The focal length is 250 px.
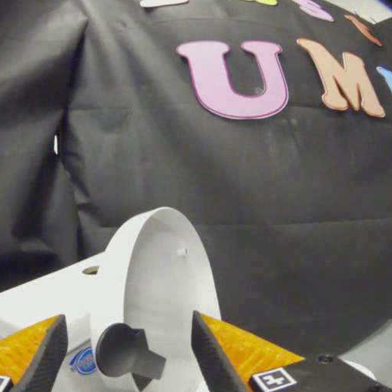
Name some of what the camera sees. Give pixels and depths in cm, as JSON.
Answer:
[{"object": "small round blue sticker", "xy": [83, 359], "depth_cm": 16.3}, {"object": "tank", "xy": [43, 300], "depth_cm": 19.6}]

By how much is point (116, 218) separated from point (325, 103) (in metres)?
0.729

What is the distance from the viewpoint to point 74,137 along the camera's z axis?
2.015 feet

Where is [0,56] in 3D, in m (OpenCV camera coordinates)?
(-0.393, -0.386, 0.350)

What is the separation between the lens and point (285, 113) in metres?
0.656

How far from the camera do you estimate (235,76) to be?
65.1 centimetres

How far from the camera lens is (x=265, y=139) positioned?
2.166 feet

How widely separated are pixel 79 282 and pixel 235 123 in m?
0.583

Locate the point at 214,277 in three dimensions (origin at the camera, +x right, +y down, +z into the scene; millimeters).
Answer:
(59, 253, 663)

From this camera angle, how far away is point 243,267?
26.10 inches

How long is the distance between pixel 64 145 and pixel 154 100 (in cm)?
28.7

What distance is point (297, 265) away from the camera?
66.2cm

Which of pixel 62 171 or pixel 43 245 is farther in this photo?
pixel 62 171

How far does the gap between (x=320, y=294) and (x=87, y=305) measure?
0.720 metres

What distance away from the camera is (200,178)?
0.661 meters

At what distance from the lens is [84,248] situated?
0.595m

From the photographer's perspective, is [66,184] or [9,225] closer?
[9,225]

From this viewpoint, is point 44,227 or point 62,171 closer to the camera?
point 44,227
